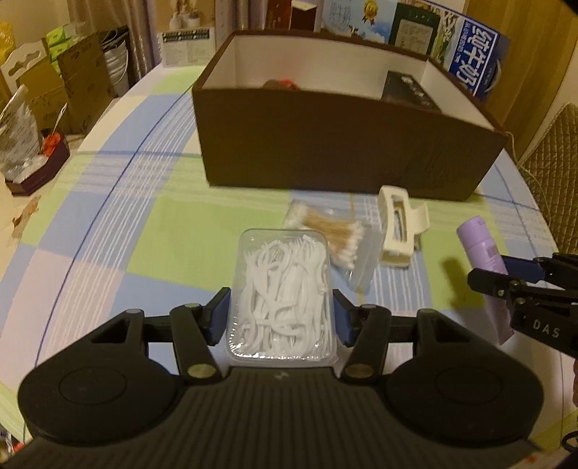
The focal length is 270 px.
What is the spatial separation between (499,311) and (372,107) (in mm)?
206

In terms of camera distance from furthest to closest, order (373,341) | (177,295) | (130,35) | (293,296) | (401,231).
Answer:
(130,35) → (401,231) → (177,295) → (293,296) → (373,341)

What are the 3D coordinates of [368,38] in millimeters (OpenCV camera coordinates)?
(175, -384, 420)

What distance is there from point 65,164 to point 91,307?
2.765 ft

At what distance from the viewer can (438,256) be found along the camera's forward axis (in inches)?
9.94

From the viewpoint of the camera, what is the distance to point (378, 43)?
0.34 metres

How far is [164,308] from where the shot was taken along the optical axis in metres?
0.20

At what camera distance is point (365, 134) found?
0.23 metres

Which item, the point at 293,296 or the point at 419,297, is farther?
the point at 419,297

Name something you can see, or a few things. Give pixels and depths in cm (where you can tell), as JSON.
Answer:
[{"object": "dark packet", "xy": [407, 90], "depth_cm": 31.3}, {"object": "quilted chair", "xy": [557, 159]}, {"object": "large brown open box", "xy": [342, 144], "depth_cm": 24.3}]

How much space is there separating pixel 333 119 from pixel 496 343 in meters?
0.28

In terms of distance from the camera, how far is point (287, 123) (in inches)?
8.86

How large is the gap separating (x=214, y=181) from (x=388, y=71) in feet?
1.08

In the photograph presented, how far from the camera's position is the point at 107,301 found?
0.661ft

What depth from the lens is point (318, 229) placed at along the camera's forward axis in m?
0.24

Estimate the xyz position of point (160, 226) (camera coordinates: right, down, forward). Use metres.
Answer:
(-0.124, -0.002, 0.255)

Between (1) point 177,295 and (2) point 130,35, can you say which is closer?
(1) point 177,295

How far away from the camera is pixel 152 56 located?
47.42 inches
